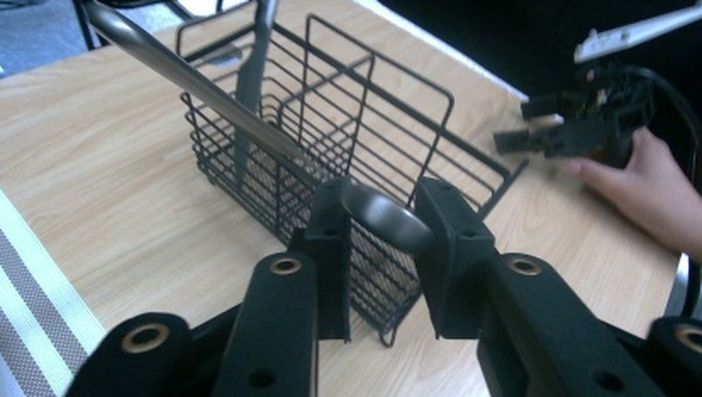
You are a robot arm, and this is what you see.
(1) How far is the spot at (546,289) from me, looking through this camera? [millimeters] Tell me briefly.
Solution: 66 millimetres from the camera.
(2) How far is the spot at (533,70) from me, looking through this camera? [millimeters] Tell me briefly.
Solution: 1178 millimetres from the camera.
(3) How far is the spot at (156,44) from me, looking through this camera? [millimeters] Tell me briefly.
Solution: 94 millimetres from the camera.
(4) How far is the metal utensil at pixel (194,77) from me, looking through this camera? [millimeters] Tell me briefly.
Solution: 112 millimetres from the camera.
